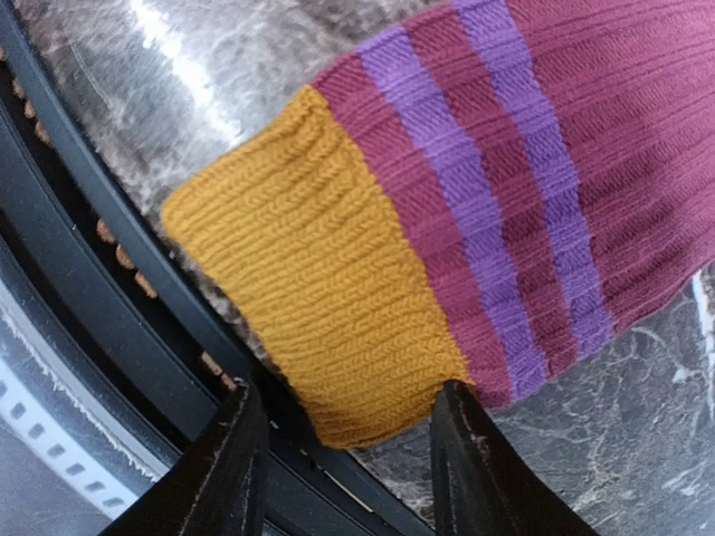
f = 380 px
So how far away from us is pixel (354, 357) in this picture? I need it in millimeters. Answer: Around 83 mm
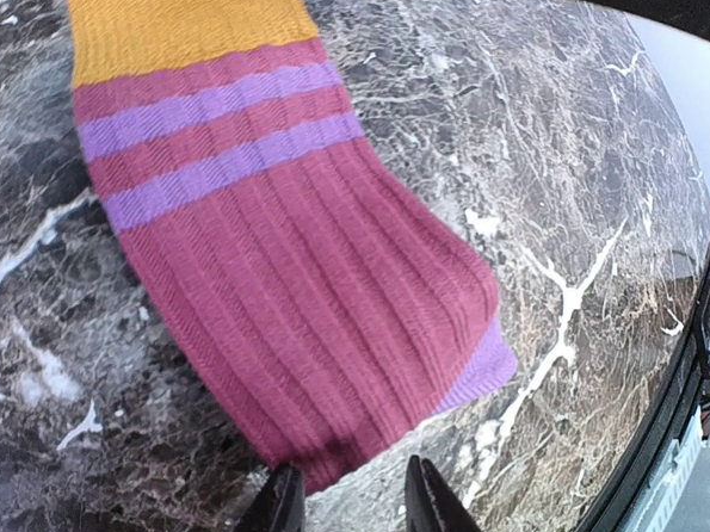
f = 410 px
So how far away from us is pixel (587, 156) in this picture? I need it in millimeters. Answer: Around 223 mm
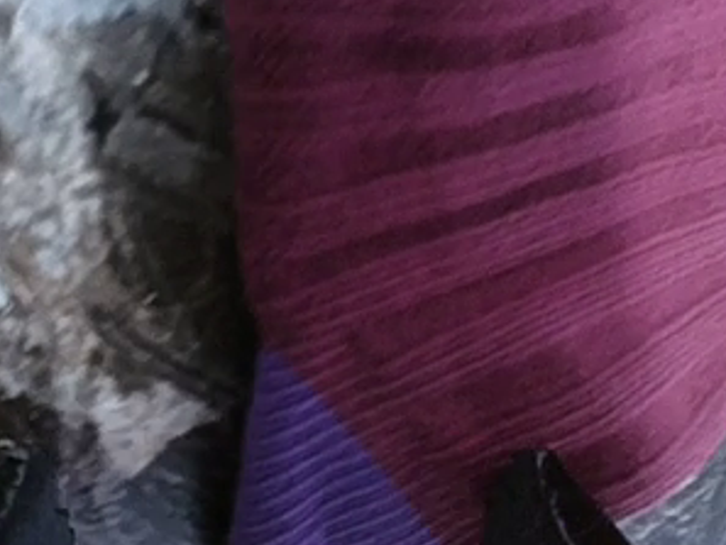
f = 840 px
So how far away from us is pixel (375, 189) in this picture? I need it in millimeters. Answer: Around 81 mm
